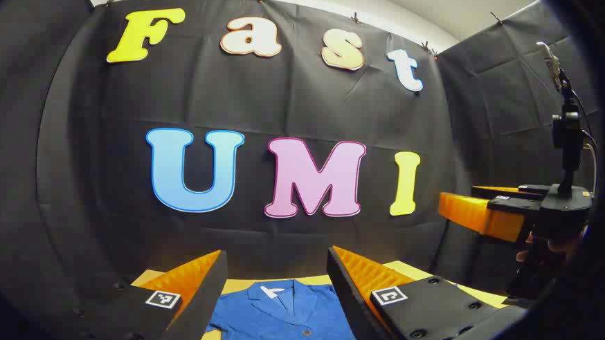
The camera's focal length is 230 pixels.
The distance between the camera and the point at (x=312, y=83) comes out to 0.730 meters.
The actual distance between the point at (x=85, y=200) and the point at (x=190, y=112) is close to 0.577 meters.
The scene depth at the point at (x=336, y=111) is 0.773 meters.
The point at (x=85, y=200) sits 0.516 meters from the camera.
